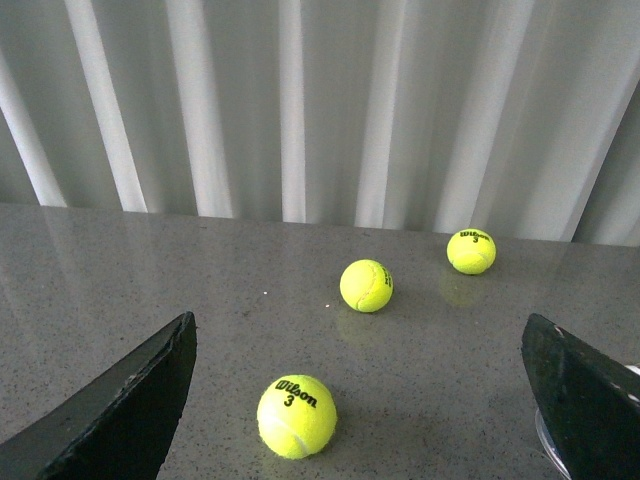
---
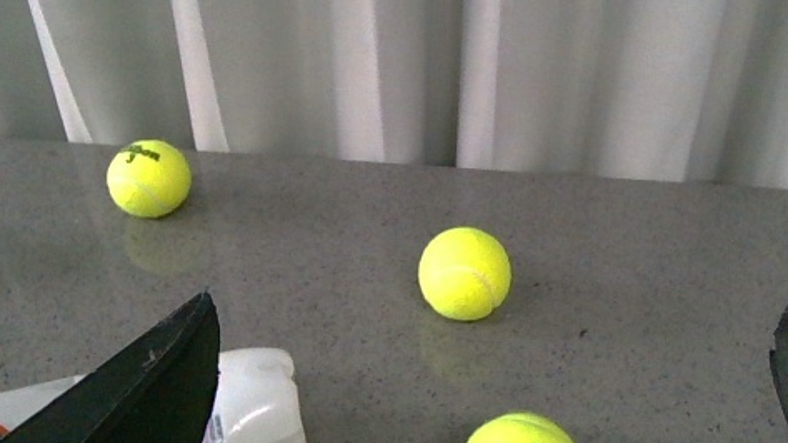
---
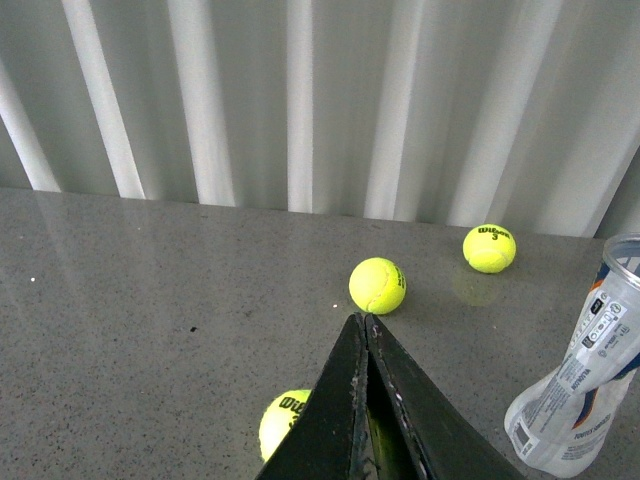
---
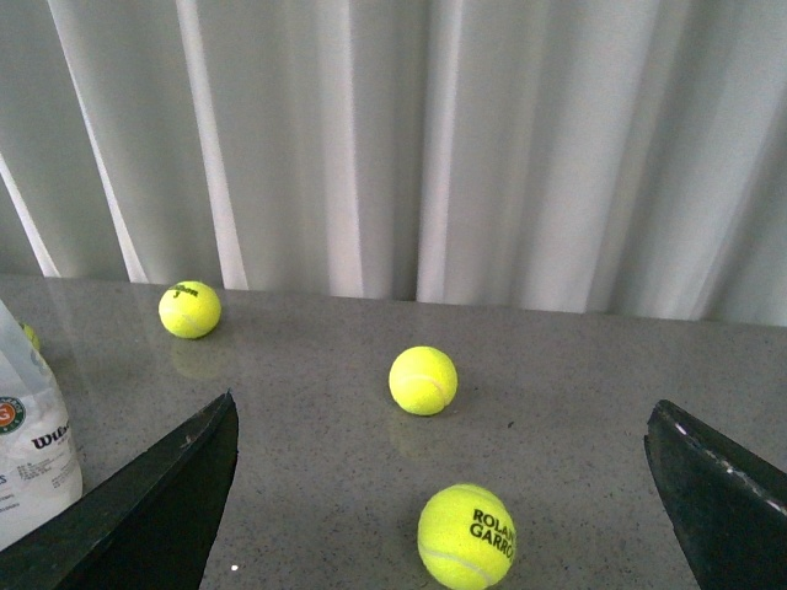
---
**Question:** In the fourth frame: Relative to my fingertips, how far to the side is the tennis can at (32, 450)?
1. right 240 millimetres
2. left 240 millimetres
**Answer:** 2

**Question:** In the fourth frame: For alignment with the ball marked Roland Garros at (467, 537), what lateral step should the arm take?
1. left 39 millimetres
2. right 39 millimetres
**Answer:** 2

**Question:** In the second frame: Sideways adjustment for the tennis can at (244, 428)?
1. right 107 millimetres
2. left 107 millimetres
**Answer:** 2

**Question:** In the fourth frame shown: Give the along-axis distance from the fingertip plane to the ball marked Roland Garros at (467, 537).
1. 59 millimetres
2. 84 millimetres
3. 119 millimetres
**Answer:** 3

